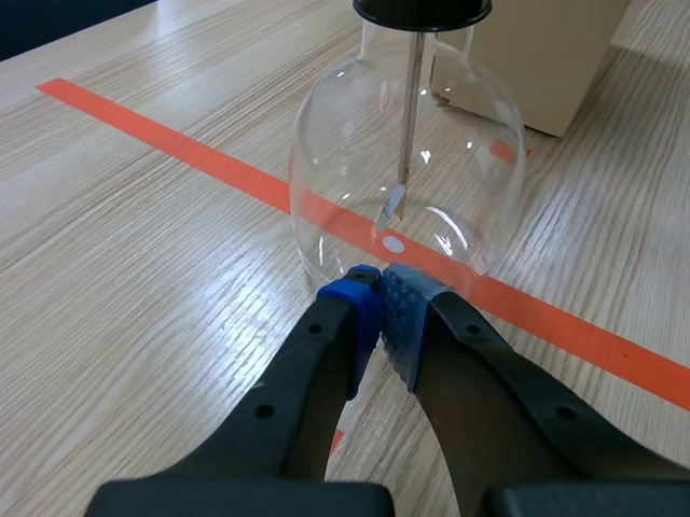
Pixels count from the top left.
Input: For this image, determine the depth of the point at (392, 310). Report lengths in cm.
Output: 13.3 cm
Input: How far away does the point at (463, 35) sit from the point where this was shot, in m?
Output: 0.117 m
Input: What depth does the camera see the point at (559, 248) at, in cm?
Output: 21.6 cm
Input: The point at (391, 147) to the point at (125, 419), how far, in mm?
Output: 140 mm
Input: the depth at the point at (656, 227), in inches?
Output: 8.9 in
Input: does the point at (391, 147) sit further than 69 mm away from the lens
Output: Yes
